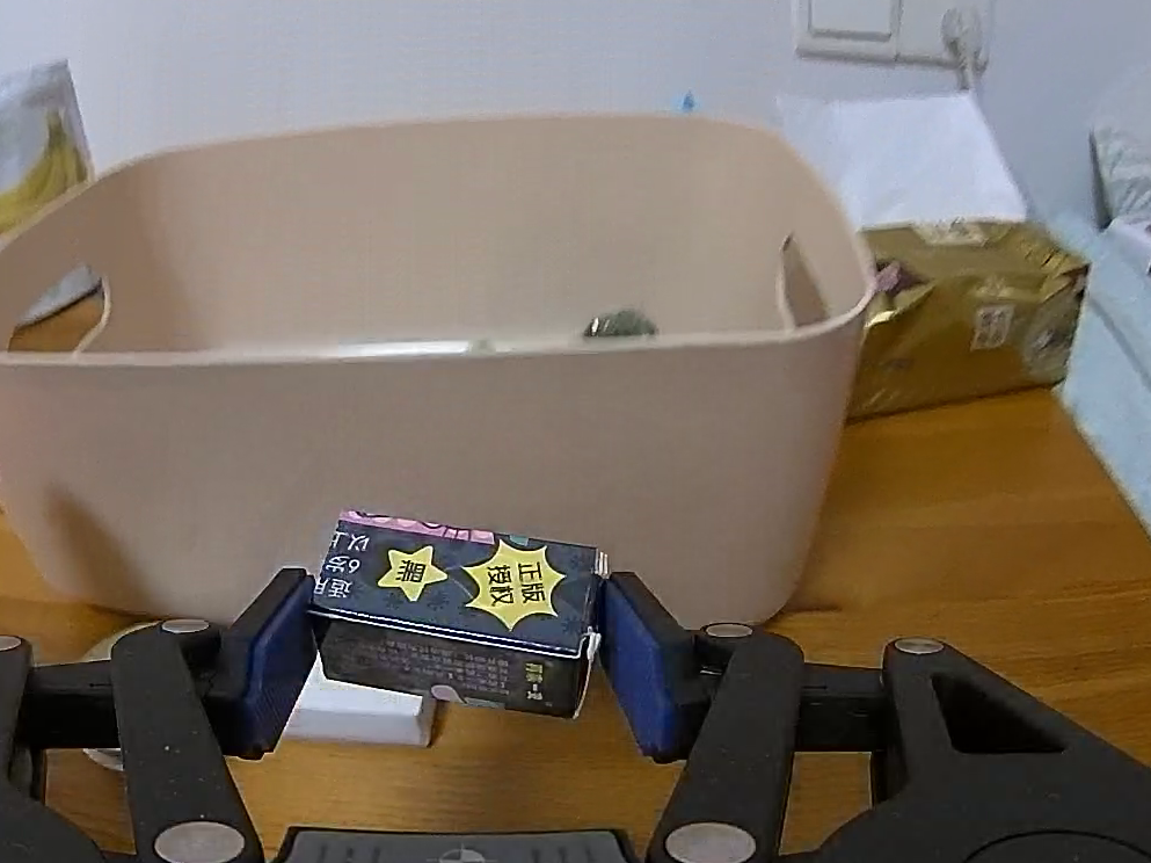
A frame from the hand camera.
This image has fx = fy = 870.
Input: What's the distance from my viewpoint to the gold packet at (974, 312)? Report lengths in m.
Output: 0.314 metres
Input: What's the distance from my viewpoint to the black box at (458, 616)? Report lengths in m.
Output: 0.122 metres
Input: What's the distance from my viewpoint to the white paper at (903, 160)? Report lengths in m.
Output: 0.367 metres
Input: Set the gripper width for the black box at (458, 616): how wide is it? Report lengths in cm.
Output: 2.6 centimetres
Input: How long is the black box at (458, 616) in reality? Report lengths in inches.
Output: 1.6 inches
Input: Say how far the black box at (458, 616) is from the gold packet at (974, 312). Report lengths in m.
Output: 0.294 metres
